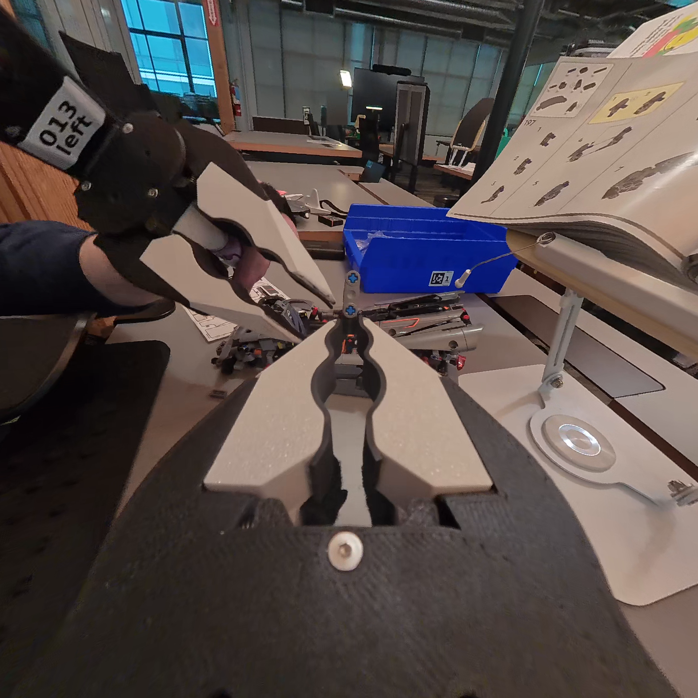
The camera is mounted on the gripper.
<question>please estimate depth for the open instruction book seen at (x=585, y=151)
[cm] Round it. Write numbers in words.</question>
<answer>Twenty-seven centimetres</answer>
<question>Depth of pixel (x=291, y=369) from the viewer (cm)? Round it. Write numbers in words.</question>
<answer>Ten centimetres</answer>
<question>Find the distance between pixel (x=309, y=694) and the camera. [cm] Round it. Write numbers in words.</question>
<answer>Four centimetres</answer>
<question>Work out how far the black mat seen at (x=57, y=453) is from the camera's viewpoint. [cm] Round it. Write numbers in words.</question>
<answer>Twenty-three centimetres</answer>
<question>Is distance camera to the blue bin seen at (x=408, y=249) smaller than 70 centimetres?</question>
<answer>Yes</answer>
<question>How far is pixel (x=608, y=2) from me, looking through this camera (cm)? Round it. Write numbers in words.</question>
<answer>Four hundred seventy-nine centimetres</answer>
